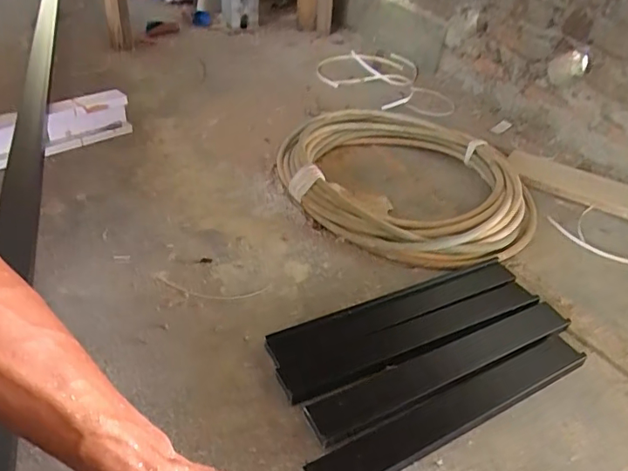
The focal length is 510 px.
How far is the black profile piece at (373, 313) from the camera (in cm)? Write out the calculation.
Endpoints: (267, 352), (505, 268)
Real span ≈ 34.4 cm
Span in the image = √((505 − 267)² + (352 − 268)²) = 252 px
Depth = focal length × real span ÷ span in the image = 510 × 34.4 ÷ 252 = 69.6 cm
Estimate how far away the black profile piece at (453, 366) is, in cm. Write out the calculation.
Endpoints: (314, 428), (558, 312)
Real span ≈ 33.0 cm
Span in the image = √((558 − 314)² + (428 − 312)²) = 270 px
Depth = focal length × real span ÷ span in the image = 510 × 33.0 ÷ 270 = 62.3 cm
